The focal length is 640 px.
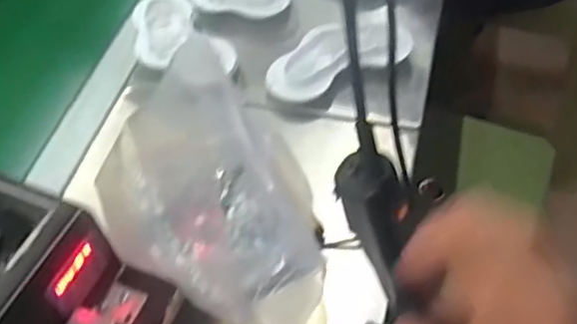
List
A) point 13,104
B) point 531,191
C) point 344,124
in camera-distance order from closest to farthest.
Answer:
1. point 344,124
2. point 13,104
3. point 531,191

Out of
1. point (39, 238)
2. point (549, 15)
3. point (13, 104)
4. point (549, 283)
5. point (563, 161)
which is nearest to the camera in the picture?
point (549, 283)

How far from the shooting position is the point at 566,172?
1.470 m

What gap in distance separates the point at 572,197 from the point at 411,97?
1.026 metres

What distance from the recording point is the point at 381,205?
37.3cm

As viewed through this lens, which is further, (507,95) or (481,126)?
(507,95)

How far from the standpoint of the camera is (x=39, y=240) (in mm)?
379

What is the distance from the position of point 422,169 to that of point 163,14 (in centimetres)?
41.2

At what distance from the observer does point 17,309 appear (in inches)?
15.42

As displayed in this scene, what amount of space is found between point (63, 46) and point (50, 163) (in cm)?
22.7

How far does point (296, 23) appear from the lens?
0.708 metres

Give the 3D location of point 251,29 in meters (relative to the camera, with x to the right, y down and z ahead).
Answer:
(-0.042, -0.152, 0.717)

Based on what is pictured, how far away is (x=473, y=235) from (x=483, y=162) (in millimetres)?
653

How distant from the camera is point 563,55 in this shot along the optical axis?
132.1 cm

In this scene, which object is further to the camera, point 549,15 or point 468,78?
point 468,78

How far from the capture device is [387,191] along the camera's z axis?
36.6cm

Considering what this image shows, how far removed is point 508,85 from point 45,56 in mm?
1148

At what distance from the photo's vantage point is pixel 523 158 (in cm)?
89.3

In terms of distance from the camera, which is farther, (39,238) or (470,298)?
(39,238)

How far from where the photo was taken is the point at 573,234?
59.29 inches

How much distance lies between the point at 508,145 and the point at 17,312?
70.4cm

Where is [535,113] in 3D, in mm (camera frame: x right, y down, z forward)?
(592, -117, 1482)

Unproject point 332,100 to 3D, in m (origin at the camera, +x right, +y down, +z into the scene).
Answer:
(0.043, -0.060, 0.605)
